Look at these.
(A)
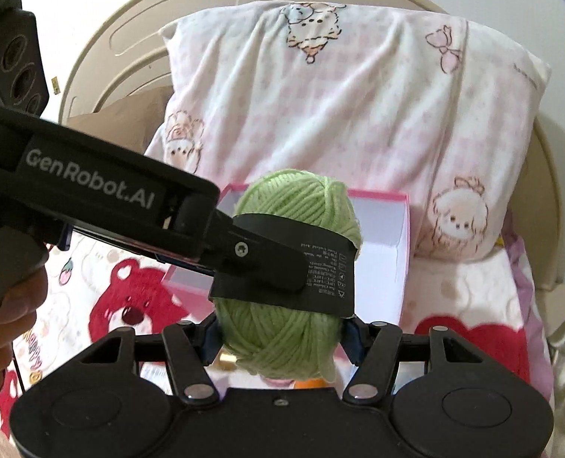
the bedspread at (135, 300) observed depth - 45.1 centimetres
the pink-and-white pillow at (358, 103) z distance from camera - 35.3 centimetres
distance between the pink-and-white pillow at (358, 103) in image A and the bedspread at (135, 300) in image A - 49.9 centimetres
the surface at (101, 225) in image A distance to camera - 6.1 centimetres
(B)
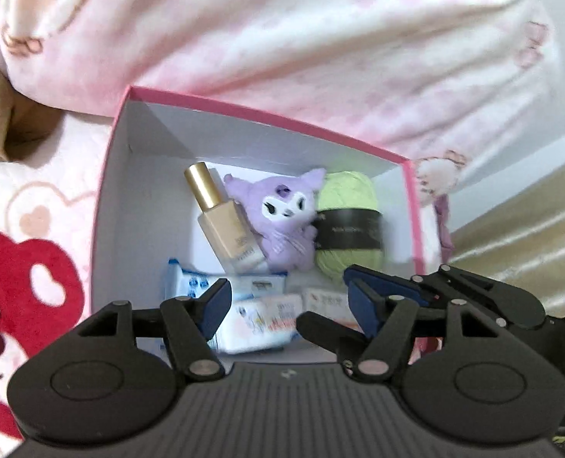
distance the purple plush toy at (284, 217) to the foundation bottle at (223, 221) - 6.3 centimetres
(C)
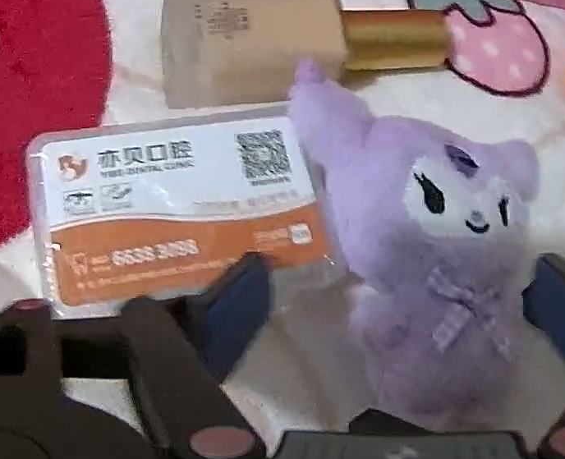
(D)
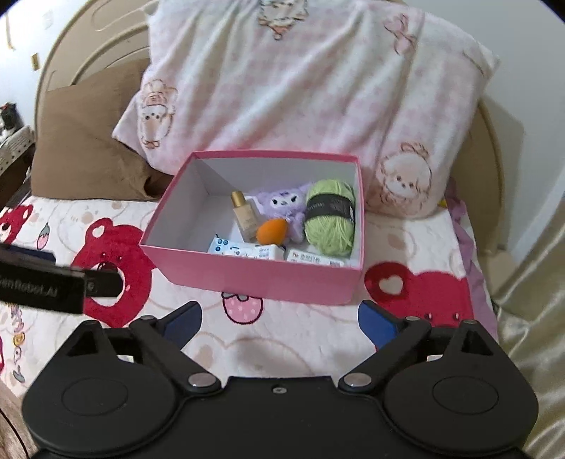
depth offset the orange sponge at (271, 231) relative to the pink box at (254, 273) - 6.6 centimetres
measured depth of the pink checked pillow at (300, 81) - 36.2 centimetres
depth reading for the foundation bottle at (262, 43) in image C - 19.9 centimetres
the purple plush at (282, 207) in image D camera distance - 43.0 centimetres
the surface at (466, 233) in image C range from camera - 16.0 centimetres
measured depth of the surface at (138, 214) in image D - 50.2 centimetres
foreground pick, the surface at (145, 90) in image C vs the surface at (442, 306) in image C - the surface at (442, 306) in image C
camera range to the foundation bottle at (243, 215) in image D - 43.1 centimetres
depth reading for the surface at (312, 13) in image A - 32.5 centimetres
